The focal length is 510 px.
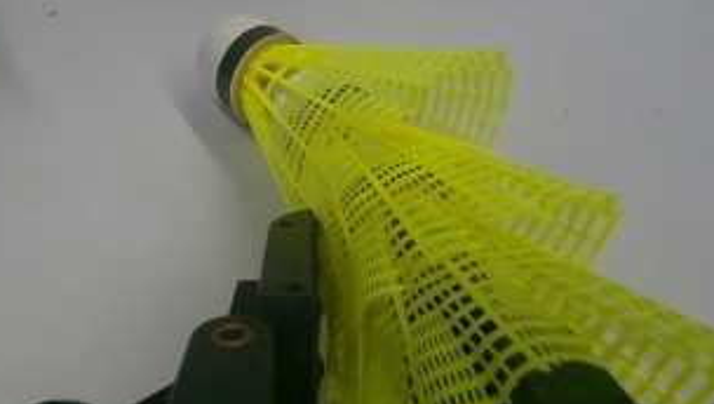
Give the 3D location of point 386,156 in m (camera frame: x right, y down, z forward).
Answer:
(0.005, -0.009, 0.098)

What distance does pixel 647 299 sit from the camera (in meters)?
0.148

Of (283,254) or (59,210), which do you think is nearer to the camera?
(283,254)

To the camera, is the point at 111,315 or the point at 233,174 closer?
the point at 111,315

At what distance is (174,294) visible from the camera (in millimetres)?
120

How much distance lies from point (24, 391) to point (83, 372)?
0.012m

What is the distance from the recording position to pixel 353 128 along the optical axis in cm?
10.3

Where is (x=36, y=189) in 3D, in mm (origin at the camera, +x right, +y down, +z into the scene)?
(-83, -3, 125)

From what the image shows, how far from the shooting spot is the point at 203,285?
122 mm

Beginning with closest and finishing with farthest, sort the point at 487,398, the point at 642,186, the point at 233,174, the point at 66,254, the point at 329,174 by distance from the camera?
the point at 487,398, the point at 329,174, the point at 66,254, the point at 233,174, the point at 642,186

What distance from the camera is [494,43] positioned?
0.194m

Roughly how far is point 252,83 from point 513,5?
130 millimetres

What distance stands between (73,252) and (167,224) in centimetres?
2.3

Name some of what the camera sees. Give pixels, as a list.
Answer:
- shuttlecock (428,221)

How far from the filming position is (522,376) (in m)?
0.065

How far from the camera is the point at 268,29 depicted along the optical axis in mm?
129

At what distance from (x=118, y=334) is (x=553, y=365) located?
0.304 ft

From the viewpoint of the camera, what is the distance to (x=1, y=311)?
0.108m
